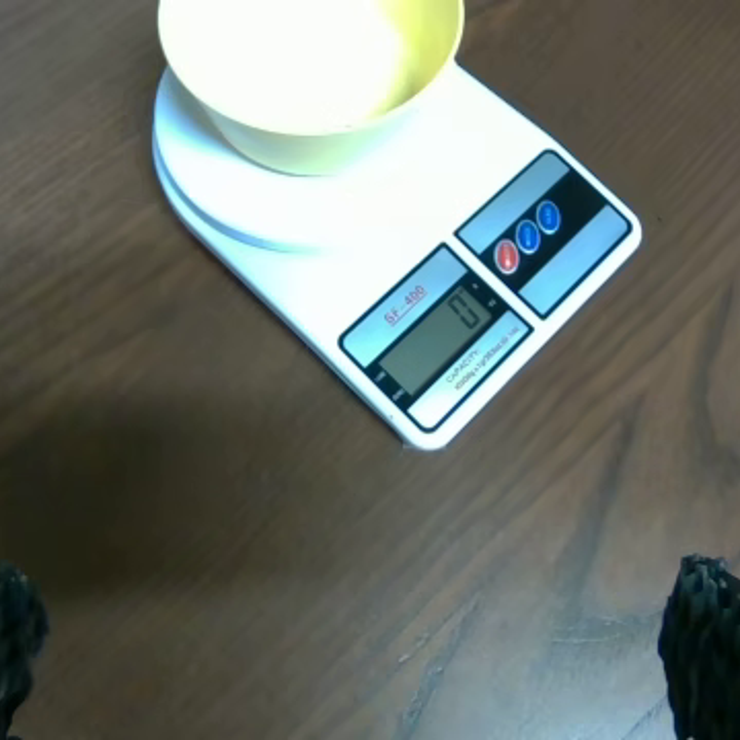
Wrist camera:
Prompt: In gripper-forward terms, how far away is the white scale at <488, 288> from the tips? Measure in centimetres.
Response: 20.6 centimeters

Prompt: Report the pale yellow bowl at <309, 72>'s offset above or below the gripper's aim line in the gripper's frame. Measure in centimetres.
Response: 6.1 centimeters up

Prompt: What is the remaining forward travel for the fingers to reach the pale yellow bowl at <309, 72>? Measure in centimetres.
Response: 24.9 centimeters

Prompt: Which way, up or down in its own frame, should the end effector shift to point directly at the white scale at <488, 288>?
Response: down

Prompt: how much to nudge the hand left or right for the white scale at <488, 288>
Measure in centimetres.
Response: 5.7 centimeters right

